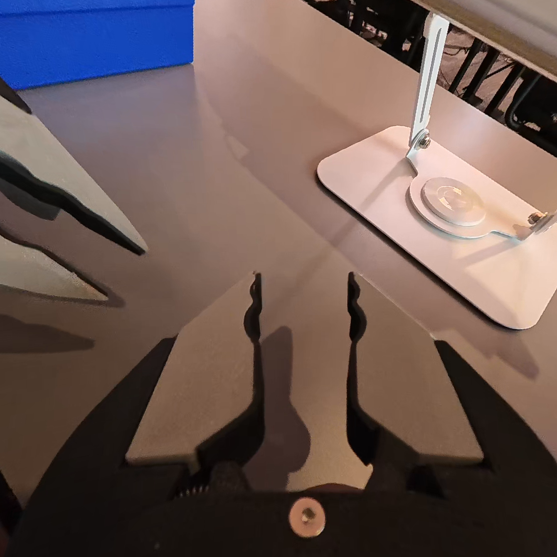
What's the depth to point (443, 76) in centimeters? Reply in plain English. Point (443, 76) appears at a camera distance of 244.5 centimeters.
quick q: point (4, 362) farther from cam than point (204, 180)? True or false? false
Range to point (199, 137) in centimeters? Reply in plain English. From the lens, point (199, 137) is about 30.2 centimeters away.
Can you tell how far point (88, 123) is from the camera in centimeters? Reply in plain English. The distance from the camera to point (88, 123) is 29.2 centimeters.
